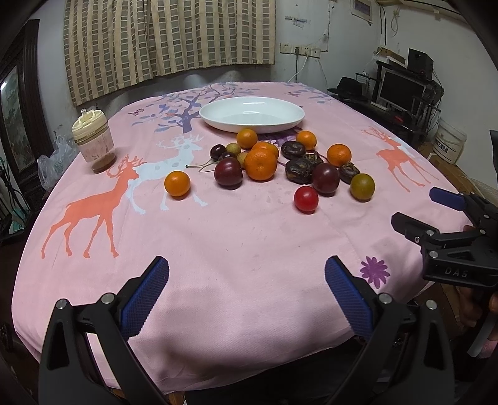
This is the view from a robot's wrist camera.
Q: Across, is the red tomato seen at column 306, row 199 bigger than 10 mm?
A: yes
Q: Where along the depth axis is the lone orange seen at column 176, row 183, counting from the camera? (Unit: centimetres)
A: 23.7 cm
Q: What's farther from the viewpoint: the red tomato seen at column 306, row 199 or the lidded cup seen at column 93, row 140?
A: the lidded cup
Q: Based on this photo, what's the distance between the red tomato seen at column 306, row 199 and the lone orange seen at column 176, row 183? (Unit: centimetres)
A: 16.2 cm
